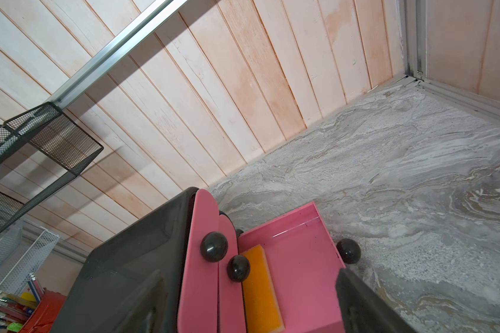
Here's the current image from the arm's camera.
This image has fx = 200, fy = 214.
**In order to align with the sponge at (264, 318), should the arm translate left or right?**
right

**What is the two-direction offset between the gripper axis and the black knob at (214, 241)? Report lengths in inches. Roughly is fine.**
2 left and 3 down

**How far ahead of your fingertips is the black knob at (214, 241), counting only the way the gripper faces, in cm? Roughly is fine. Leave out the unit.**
11

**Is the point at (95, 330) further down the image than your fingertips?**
yes

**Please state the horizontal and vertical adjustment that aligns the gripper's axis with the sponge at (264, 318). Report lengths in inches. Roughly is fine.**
1 right and 8 down

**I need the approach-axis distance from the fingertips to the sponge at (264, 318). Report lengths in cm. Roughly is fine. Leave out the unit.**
10

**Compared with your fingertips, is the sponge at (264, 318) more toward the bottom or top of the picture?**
bottom

